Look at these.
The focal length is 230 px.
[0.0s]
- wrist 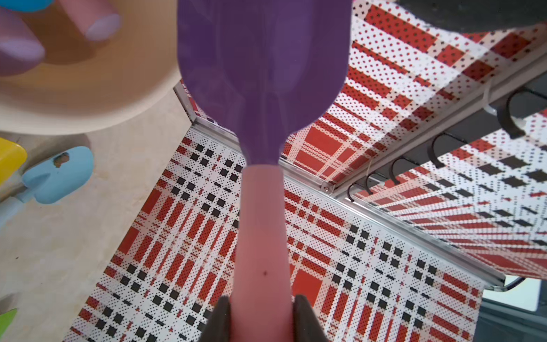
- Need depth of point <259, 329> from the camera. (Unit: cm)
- 6.5 centimetres
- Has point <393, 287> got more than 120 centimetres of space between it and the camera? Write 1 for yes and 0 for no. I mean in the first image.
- 0
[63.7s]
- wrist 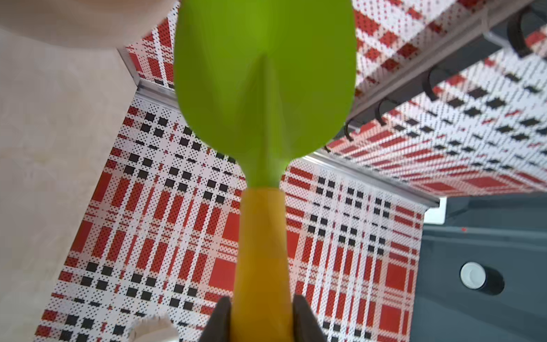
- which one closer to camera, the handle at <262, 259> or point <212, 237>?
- the handle at <262, 259>
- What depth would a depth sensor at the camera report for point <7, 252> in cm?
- 29.3 centimetres
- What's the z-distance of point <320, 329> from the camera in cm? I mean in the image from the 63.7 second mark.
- 7.6 centimetres
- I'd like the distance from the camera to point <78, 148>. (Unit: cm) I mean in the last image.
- 38.1 centimetres
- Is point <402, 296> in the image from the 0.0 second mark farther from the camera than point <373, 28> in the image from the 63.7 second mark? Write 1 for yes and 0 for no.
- 1
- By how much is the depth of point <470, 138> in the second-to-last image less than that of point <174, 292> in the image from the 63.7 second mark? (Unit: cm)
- 29.4 centimetres
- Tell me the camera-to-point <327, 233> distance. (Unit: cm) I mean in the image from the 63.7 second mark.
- 69.9 centimetres
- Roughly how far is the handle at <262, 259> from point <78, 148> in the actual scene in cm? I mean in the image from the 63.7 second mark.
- 45.1 centimetres
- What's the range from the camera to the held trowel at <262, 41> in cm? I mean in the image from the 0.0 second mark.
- 9.1 centimetres
